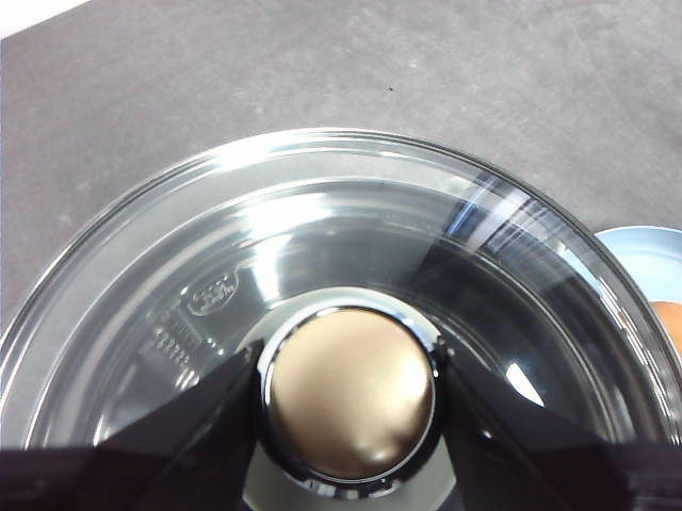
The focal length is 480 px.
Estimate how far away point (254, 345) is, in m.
0.12
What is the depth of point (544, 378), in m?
0.17
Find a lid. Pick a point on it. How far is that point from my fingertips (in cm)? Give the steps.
Where the fingertips would meet: pixel (348, 353), depth: about 13.3 cm
Lid: pixel (266, 220), depth: about 17.9 cm
Ahead = object depth - fingertip depth = 17.9 - 13.3 = 4.6 cm
Right of the fingertips: about -3.0 cm
Down from the fingertips: about -4.0 cm
Distance = sqrt(ahead^2 + right^2 + down^2) = sqrt(4.6^2 + (-3.0)^2 + (-4.0)^2) = 6.8 cm
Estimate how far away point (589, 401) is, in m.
0.16
